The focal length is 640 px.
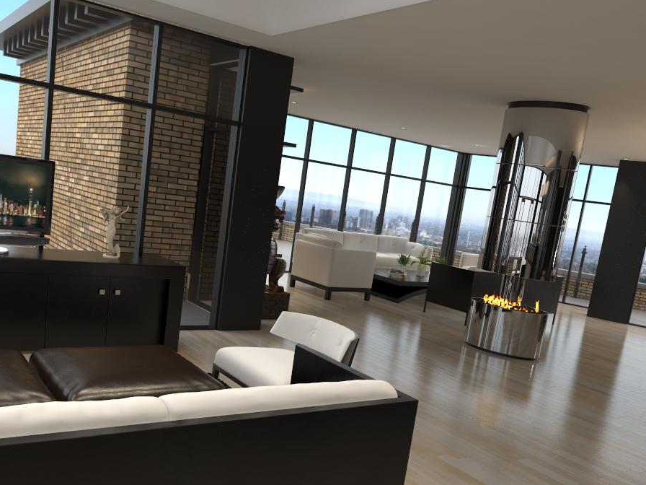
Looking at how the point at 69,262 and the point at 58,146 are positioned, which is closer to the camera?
the point at 69,262

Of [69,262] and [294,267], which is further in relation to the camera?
[294,267]

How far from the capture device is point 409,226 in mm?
13253

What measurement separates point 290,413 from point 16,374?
1526 millimetres

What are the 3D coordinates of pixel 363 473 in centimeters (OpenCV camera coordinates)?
(15, 87, 234)

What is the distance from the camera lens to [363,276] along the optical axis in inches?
371

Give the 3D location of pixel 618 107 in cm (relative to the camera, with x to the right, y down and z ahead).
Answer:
(299, -135, 665)

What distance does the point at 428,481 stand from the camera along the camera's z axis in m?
3.46

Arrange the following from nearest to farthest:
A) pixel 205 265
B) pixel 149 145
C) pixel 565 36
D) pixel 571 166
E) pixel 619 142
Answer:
pixel 565 36
pixel 149 145
pixel 205 265
pixel 571 166
pixel 619 142

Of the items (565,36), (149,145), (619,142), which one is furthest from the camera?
(619,142)

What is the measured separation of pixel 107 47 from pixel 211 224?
179cm

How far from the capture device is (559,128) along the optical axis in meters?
6.77

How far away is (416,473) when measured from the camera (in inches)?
140

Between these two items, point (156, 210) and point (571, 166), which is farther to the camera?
point (571, 166)

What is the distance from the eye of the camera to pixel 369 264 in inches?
373

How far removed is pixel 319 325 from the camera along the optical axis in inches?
165

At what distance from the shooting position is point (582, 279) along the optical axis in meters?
12.6

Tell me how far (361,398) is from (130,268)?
3.14m

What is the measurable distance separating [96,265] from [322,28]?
253cm

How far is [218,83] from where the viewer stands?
6.07 m

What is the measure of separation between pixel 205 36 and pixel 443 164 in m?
8.46

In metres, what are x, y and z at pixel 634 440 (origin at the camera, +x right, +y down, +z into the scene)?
(2.33, 1.48, 4.70)

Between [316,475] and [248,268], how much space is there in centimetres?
431
